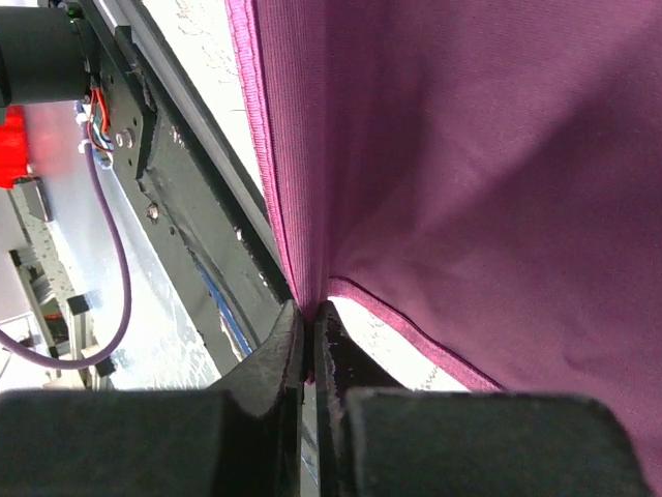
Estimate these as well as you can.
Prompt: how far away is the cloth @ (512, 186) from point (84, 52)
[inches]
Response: It comes to 12 in.

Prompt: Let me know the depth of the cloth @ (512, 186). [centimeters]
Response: I'd estimate 13 cm.

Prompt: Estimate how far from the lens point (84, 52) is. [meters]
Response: The depth is 0.30 m.

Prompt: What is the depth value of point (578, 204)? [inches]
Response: 4 in or so.

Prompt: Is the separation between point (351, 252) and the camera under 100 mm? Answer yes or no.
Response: no

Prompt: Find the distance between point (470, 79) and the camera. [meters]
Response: I'd estimate 0.12 m.

